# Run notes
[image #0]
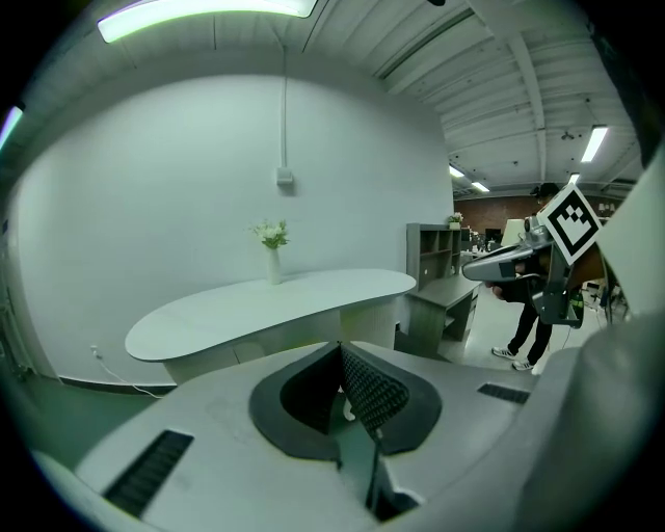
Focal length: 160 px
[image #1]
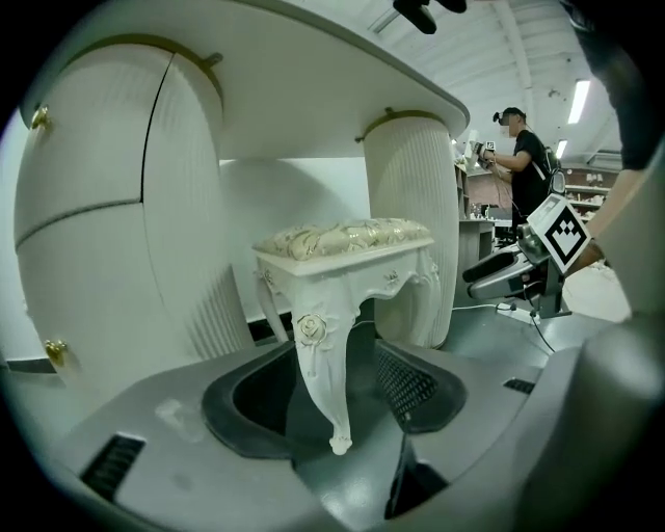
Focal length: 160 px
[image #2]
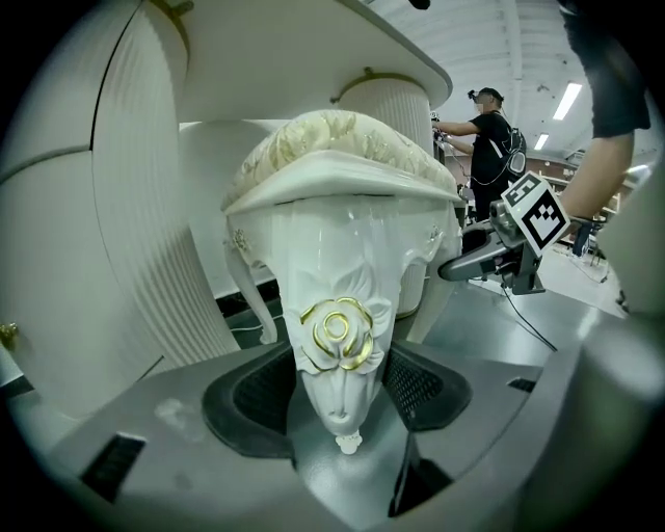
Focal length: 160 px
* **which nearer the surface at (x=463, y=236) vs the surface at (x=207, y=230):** The surface at (x=463, y=236).
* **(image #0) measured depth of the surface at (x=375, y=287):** 647 millimetres.
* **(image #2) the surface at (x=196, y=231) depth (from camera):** 385 millimetres.
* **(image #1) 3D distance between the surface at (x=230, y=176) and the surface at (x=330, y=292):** 620 millimetres.
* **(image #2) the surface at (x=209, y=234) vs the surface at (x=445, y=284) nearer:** The surface at (x=445, y=284).
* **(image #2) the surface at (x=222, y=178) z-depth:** 386 millimetres.
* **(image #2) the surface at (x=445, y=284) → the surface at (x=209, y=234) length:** 612 millimetres.
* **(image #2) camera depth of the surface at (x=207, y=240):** 414 millimetres.
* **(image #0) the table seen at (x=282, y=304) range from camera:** 531 millimetres.
